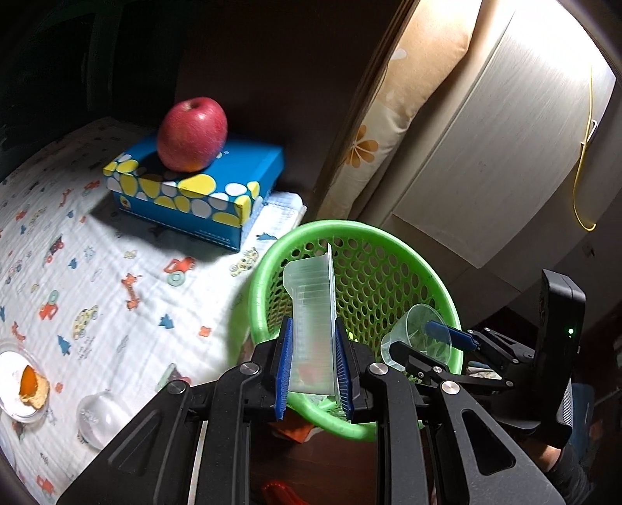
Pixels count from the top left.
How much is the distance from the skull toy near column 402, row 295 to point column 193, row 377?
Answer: I'd need a view that shows the skull toy, and this one doesn't.
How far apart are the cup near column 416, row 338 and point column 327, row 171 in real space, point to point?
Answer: Around 278 mm
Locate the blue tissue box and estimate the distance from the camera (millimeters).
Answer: column 187, row 194, 225 mm
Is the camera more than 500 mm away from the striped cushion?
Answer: I can't spot any striped cushion.
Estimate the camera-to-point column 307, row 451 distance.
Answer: Around 614 mm
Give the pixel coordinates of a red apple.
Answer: column 193, row 134
